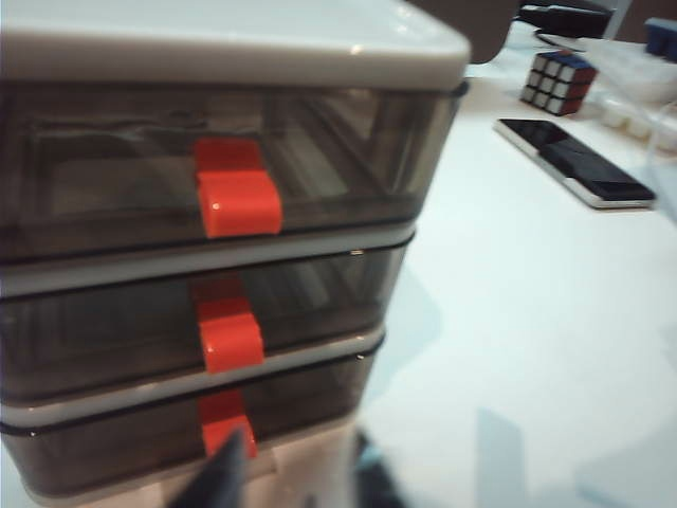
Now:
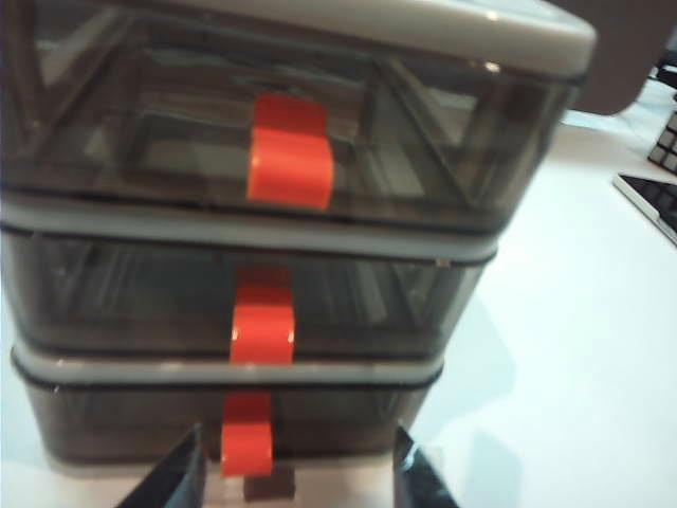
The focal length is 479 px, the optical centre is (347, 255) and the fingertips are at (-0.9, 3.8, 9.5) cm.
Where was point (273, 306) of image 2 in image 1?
[235, 315]
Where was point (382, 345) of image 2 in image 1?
[331, 326]
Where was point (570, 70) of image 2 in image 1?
[453, 83]
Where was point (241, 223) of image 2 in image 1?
[195, 253]
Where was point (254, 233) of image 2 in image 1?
[208, 258]
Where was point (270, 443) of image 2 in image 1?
[250, 431]
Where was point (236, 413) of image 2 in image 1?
[212, 412]
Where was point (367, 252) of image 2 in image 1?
[309, 253]
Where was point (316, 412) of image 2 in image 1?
[283, 394]
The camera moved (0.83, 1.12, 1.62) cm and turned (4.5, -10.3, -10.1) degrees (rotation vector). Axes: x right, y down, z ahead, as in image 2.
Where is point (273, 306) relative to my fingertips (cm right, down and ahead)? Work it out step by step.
Same point in image 1: (235, 315)
Lens distortion: small
With the camera's turn undone = (235, 315) rotated by (-4.5, 10.3, 10.1) degrees = (310, 339)
Shift in x = 310 − 273 = 37 px
Pixels from centre = 310 − 347 = -37 px
Depth = (focal length × move right − pixels from centre × move ahead) ÷ shift = (479 × 0.83 − (-37) × 1.62) ÷ 37 = (397.57 − (-59.94)) ÷ 37 = 457.51 ÷ 37 = 12.4 cm
Right of the camera = (x − centre x) × depth ÷ focal length = (273 − 347) × 12.4 ÷ 479 = -1.9 cm
Down from the camera = (y − centre y) × depth ÷ focal length = (306 − 255) × 12.4 ÷ 479 = 1.3 cm
From the fingertips = (right, down, depth) − fingertips = (-1.9, 1.3, 12.4) − (-0.9, 3.8, 9.5) = (-1.0, -2.5, 2.9) cm
Between the fingers? no
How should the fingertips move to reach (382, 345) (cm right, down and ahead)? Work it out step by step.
Same point in image 1: (331, 326)
Lens distortion: small
With the camera's turn undone = (331, 326) rotated by (-4.5, 10.3, 10.1) degrees = (402, 369)
Shift in y = 369 − 345 = 24 px
Pixels from centre = 369 − 255 = 114 px
Depth = (focal length × move down − pixels from centre × move ahead) ÷ shift = (479 × 1.12 − 114 × 1.62) ÷ 24 = (536.48 − 184.68) ÷ 24 = 351.8 ÷ 24 = 14.7 cm
Right of the camera = (x − centre x) × depth ÷ focal length = (382 − 347) × 14.7 ÷ 479 = 1.1 cm
Down from the camera = (y − centre y) × depth ÷ focal length = (345 − 255) × 14.7 ÷ 479 = 2.8 cm
From the fingertips = (right, down, depth) − fingertips = (1.1, 2.8, 14.7) − (-0.9, 3.8, 9.5) = (2.0, -1.0, 5.2) cm
Between the fingers? no
